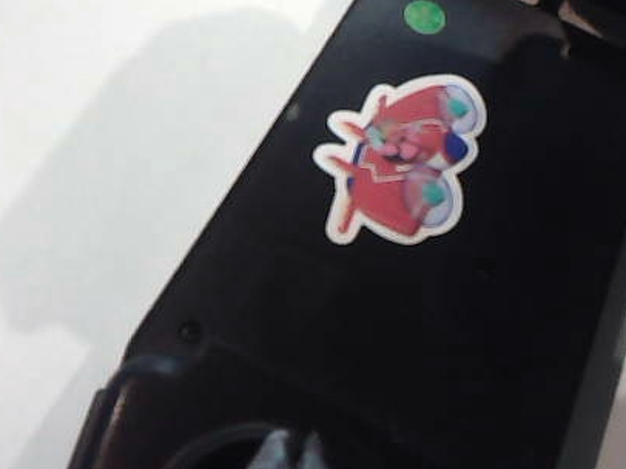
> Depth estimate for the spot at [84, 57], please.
17.1 cm
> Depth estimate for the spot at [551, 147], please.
15.2 cm
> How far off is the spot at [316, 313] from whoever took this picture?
12.8 cm
